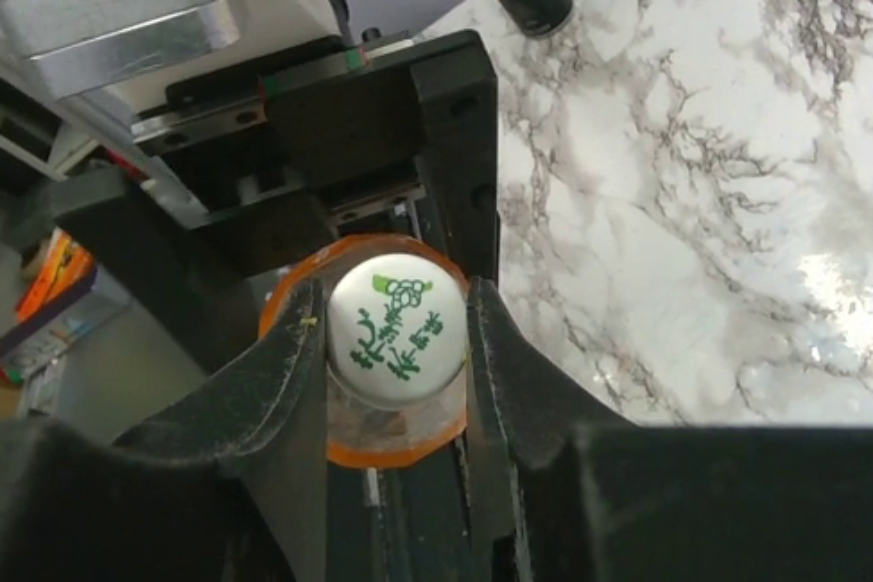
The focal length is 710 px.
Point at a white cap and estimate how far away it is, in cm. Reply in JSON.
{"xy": [397, 308], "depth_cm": 14.4}
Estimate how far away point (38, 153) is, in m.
2.641
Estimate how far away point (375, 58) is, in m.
0.185
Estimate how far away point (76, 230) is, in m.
0.176
